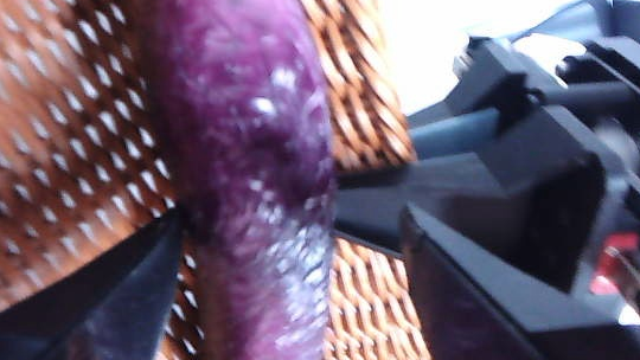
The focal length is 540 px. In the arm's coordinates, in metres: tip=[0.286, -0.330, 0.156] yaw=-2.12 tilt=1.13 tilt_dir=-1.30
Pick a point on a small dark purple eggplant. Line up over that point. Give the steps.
Small dark purple eggplant: pixel (254, 220)
Spot straight below the gripper: (291, 223)
Gap right in the image ≈ -0.029 m
Gap up in the image ≈ -0.005 m
Image right, in the arm's axes = (cos(yaw), sin(yaw)) = (cos(-2.12), sin(-2.12)) = (-0.522, -0.853)
Image up, in the arm's axes = (-sin(yaw), cos(yaw)) = (0.853, -0.522)
Move = gap right × image right + gap up × image up = -0.029 × (-0.522, -0.853) + (-0.005) × (0.853, -0.522) = (0.011, 0.027) m
Target = tip + move = (0.286, -0.330) + (0.011, 0.027) = (0.297, -0.303) m
Distance to move = √(0.011² + 0.027²) = 0.029 m
Lined up already (within 0.02 m)? 0.029 ≥ 0.02, so no
